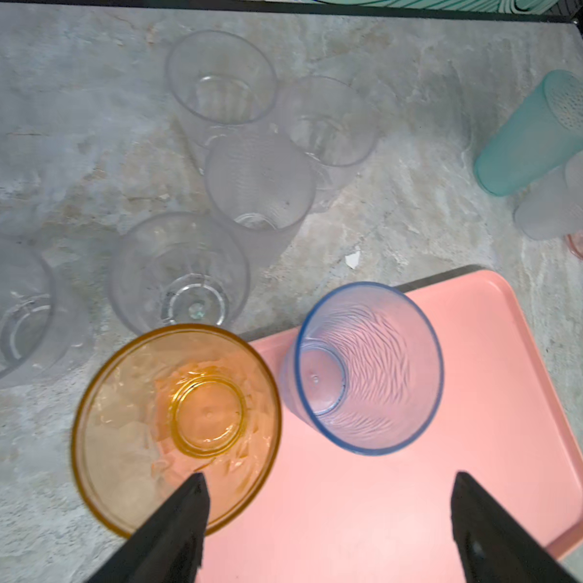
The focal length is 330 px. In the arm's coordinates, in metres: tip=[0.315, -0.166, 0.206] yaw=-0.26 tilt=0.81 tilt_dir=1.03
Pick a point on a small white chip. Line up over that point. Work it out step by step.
Small white chip: at (352, 259)
Going straight down, the gripper lands at: (267, 431)
Gap right in the picture ≈ 0.081 m
Gap up in the picture ≈ 0.157 m
Picture right, in the arm's axes = (cos(yaw), sin(yaw)) = (cos(-0.26), sin(-0.26)) = (0.966, -0.257)
Picture up, in the arm's axes = (-sin(yaw), cos(yaw)) = (0.257, 0.966)
Move = gap right * picture right + gap up * picture up = 0.081 * (0.966, -0.257) + 0.157 * (0.257, 0.966) = (0.119, 0.131) m
Goal = tip + move = (0.315, -0.166) + (0.119, 0.131) = (0.434, -0.035) m
Distance to move = sqrt(0.119^2 + 0.131^2) = 0.177 m
Lined up already (within 0.02 m)? 0.177 >= 0.02, so no
